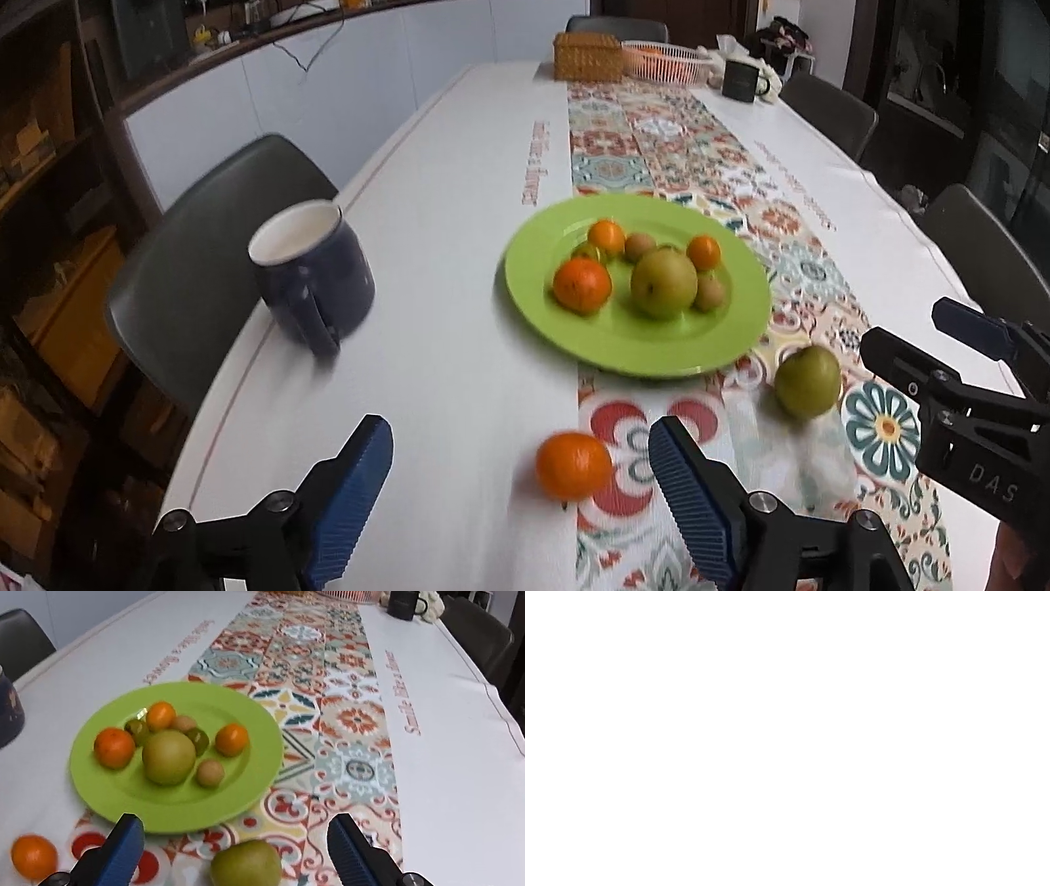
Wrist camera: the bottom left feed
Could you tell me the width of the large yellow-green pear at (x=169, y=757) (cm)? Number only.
4.8
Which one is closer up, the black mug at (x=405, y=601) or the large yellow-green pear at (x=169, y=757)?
large yellow-green pear
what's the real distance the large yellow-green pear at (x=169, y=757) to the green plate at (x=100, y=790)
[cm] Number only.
7.4
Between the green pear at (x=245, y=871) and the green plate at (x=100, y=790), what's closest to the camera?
green pear
